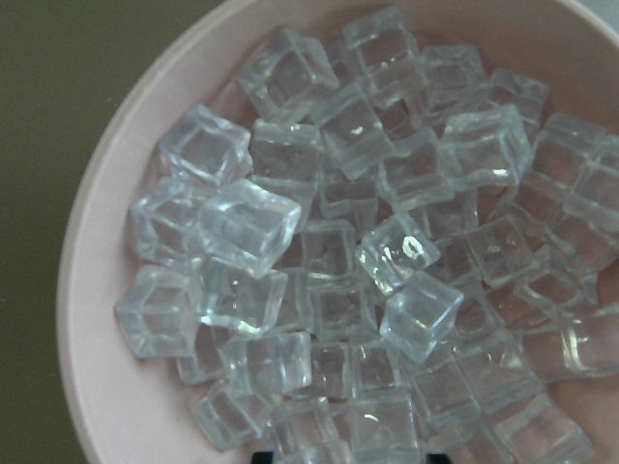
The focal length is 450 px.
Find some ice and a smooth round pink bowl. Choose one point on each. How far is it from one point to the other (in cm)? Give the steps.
Ice: pixel (158, 316), depth: about 14.3 cm
Smooth round pink bowl: pixel (128, 401), depth: about 13.9 cm
Offset across the image: about 2.7 cm
Depth offset = 14.3 - 13.9 = 0.4 cm
Distance = sqrt(offset across the image^2 + depth offset^2) = sqrt(2.7^2 + 0.4^2) = 2.7 cm
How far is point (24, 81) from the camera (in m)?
0.196
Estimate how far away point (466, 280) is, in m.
0.181
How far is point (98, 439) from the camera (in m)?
0.124
